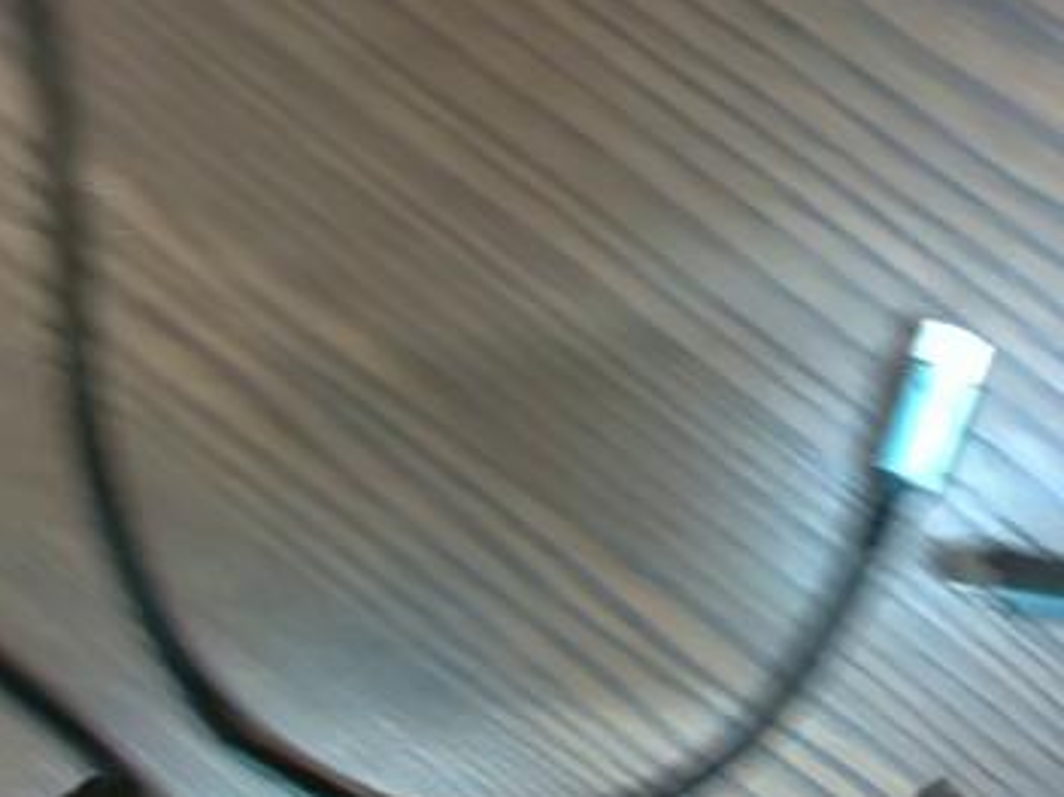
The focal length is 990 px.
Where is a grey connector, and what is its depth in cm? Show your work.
Pixel: (950, 359)
Opposite edges: (908, 484), (959, 329)
Apparent span = √((959 - 908)² + (484 - 329)²) = 163 px
Real span ≈ 3.0 cm
Distance = focal length · real span / apparent span = 990 · 3.0 / 163 = 18.2 cm
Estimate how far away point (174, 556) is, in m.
0.200
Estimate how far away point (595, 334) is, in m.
0.186
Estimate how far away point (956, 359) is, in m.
0.182
